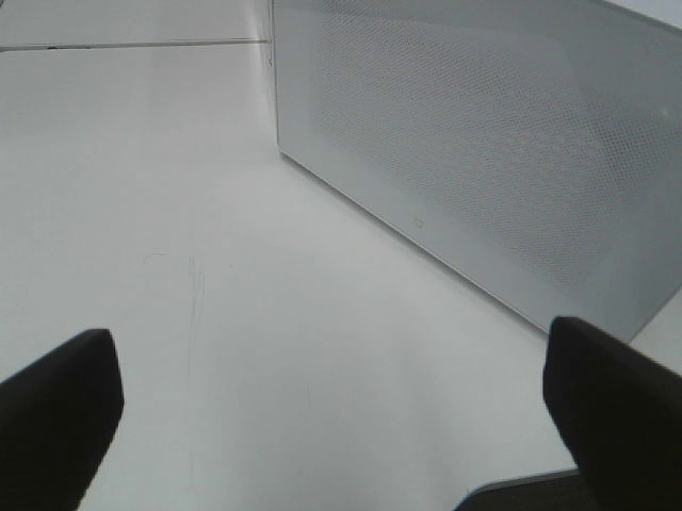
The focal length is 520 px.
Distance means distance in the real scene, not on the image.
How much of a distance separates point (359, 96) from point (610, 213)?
0.196 m

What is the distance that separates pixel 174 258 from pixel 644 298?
348mm

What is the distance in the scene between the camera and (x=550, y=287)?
374mm

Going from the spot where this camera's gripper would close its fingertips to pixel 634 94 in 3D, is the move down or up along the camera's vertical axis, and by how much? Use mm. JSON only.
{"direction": "up", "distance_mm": 100}

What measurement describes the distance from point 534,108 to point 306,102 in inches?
8.30

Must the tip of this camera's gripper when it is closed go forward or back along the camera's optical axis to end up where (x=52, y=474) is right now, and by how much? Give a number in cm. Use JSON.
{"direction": "back", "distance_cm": 2.7}

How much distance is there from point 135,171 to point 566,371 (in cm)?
47.9

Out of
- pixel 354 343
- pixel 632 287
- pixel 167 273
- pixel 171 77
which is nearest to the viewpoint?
pixel 632 287

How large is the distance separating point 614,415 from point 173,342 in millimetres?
348

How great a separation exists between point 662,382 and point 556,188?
255mm

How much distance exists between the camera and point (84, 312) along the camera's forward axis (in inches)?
16.06

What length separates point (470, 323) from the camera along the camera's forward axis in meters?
0.416

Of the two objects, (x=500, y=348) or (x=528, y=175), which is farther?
(x=500, y=348)

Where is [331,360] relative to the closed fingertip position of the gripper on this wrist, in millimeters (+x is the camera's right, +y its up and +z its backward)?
(-5, -63, -268)

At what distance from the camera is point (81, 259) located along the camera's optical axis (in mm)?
441

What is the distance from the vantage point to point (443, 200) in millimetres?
403

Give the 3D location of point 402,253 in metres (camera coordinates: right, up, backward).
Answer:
(0.055, -0.019, -0.460)

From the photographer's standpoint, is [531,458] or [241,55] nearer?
[531,458]

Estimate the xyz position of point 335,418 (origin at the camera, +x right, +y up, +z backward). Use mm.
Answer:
(-3, -127, -360)

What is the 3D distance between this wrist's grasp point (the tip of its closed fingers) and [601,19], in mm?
230

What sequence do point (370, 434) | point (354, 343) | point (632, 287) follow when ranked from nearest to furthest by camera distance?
1. point (632, 287)
2. point (370, 434)
3. point (354, 343)

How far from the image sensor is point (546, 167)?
32.2 cm

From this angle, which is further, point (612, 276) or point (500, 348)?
point (500, 348)

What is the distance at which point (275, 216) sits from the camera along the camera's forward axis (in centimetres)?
48.2

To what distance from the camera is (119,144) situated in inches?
21.31

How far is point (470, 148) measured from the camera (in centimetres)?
35.6

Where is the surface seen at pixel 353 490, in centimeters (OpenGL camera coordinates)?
(0.9, -16.1, -33.0)
